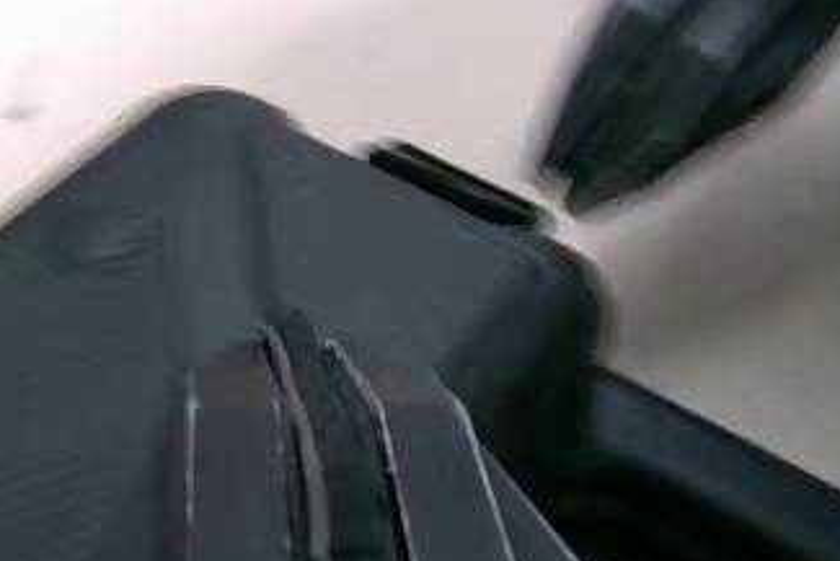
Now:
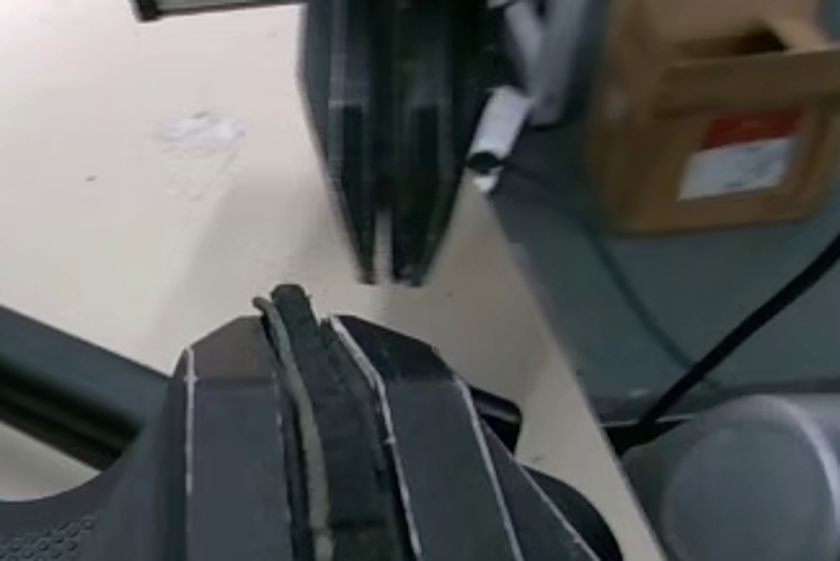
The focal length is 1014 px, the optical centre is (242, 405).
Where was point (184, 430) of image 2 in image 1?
on the gripper
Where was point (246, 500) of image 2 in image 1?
on the gripper
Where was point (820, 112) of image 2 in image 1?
out of view
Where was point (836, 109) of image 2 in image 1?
out of view
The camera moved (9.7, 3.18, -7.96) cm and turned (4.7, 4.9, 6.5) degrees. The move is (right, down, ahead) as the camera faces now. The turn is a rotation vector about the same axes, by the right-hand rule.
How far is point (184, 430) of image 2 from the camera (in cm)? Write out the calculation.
Same point in image 1: it moves with the camera, so can't triangulate
Depth ~ 7.1 cm
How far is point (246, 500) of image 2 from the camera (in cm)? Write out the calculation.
Same point in image 1: it moves with the camera, so can't triangulate
Depth ~ 6.5 cm
